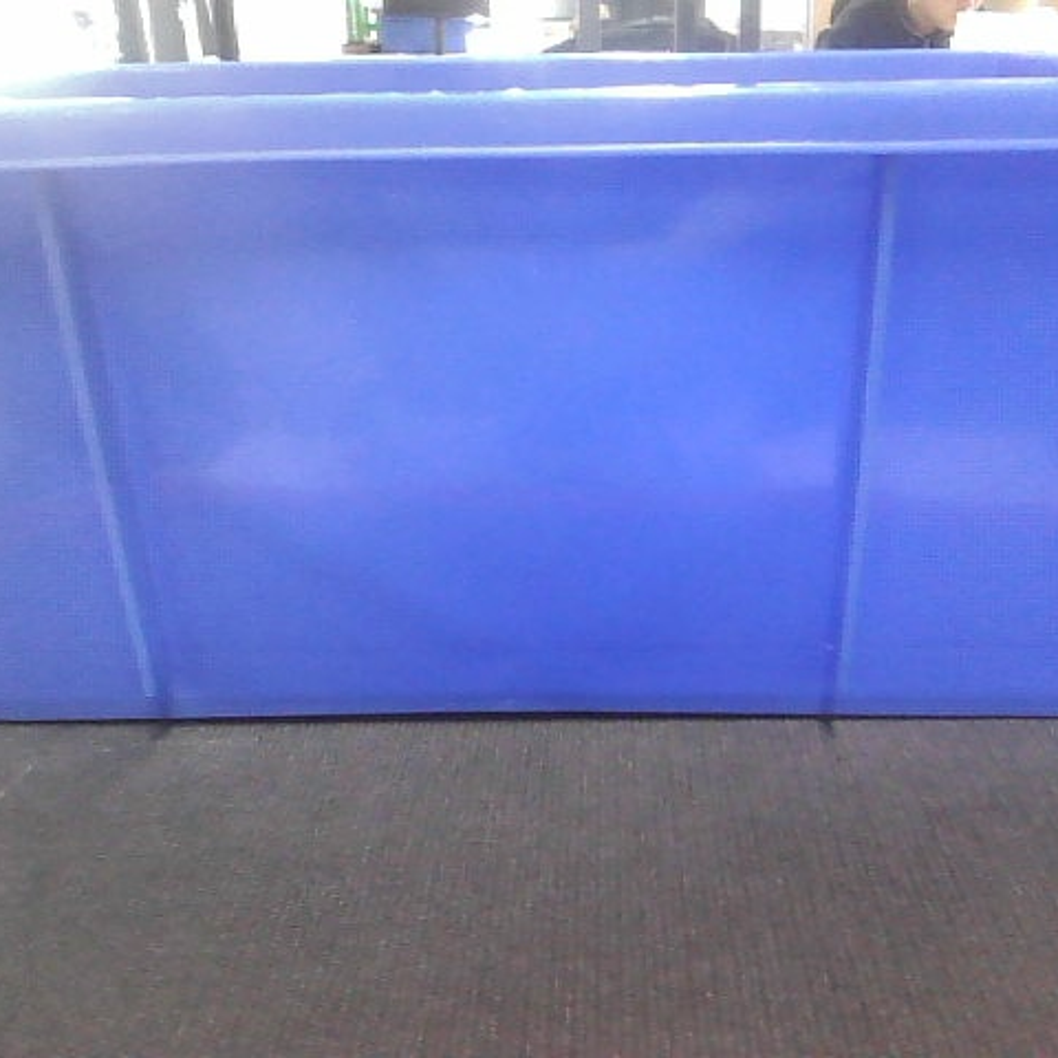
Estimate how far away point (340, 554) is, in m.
0.292
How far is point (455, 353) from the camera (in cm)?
26.7
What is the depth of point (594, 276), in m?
0.259
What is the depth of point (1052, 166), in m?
0.252
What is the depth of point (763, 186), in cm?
25.3
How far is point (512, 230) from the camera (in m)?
0.256
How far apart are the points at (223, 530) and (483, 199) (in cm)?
11.3
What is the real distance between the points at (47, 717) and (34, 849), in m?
0.055
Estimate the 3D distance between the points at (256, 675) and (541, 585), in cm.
8.8
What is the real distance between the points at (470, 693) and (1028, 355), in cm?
17.5
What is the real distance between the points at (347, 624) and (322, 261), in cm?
10.0
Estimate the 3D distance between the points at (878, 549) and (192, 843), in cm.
19.4
